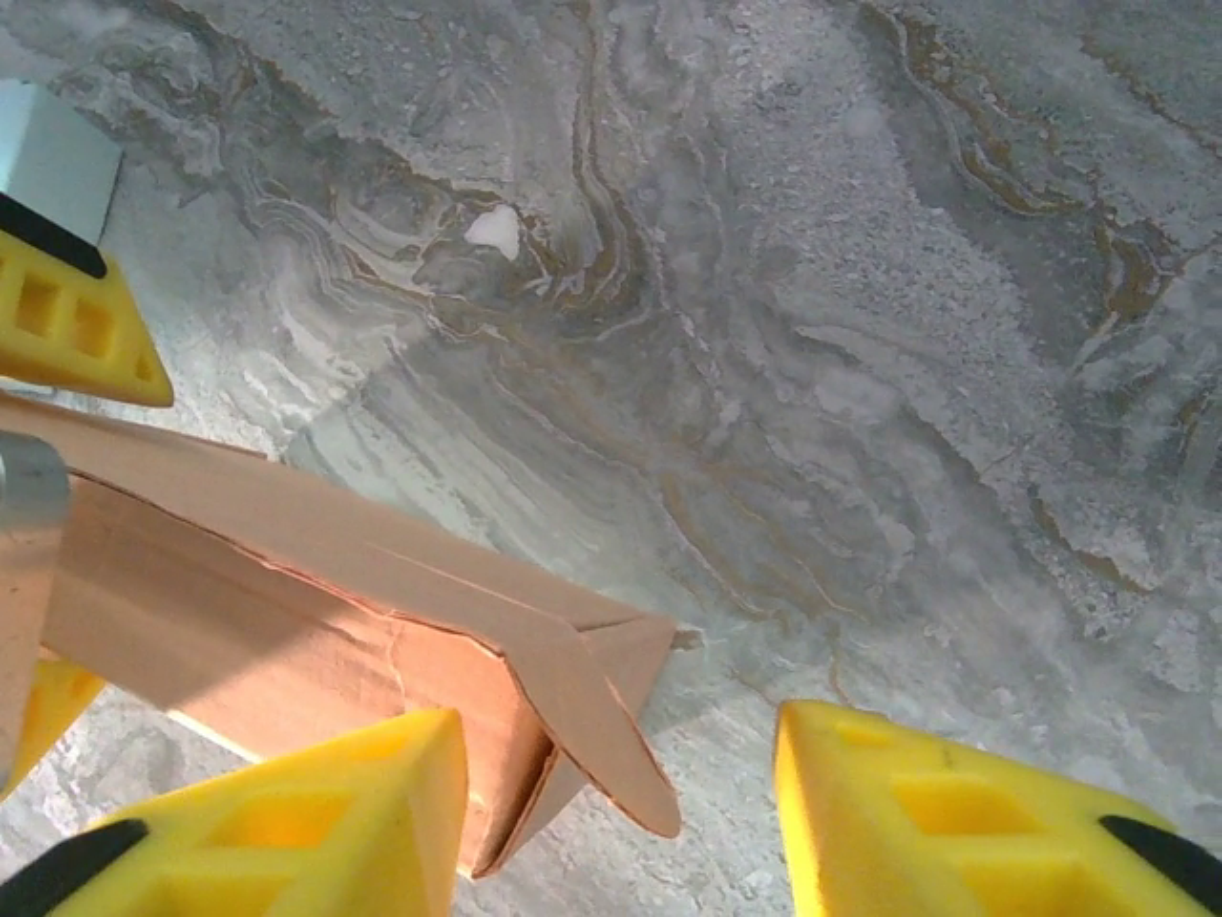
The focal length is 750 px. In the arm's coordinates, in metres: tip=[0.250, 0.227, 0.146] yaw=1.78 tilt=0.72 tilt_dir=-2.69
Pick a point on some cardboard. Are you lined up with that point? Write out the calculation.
Cardboard: pixel (273, 606)
Going straight down, the gripper lands at: (712, 689)
Offset right in the picture ≈ -0.063 m
Offset up in the picture ≈ 0.020 m
Picture right, in the arm's axes = (cos(yaw), sin(yaw)) = (cos(1.78), sin(1.78)) = (-0.208, 0.978)
Picture up, in the arm's axes = (-sin(yaw), cos(yaw)) = (-0.978, -0.208)
Move = offset right · picture right + offset up · picture up = -0.063 · (-0.208, 0.978) + 0.020 · (-0.978, -0.208) = (-0.006, -0.066) m
Goal = tip + move = (0.250, 0.227) + (-0.006, -0.066) = (0.244, 0.161) m
Distance to move = √((-0.006)² + (-0.066)²) = 0.066 m
Lined up (within 0.02 m)? 0.066 ≥ 0.02, so no
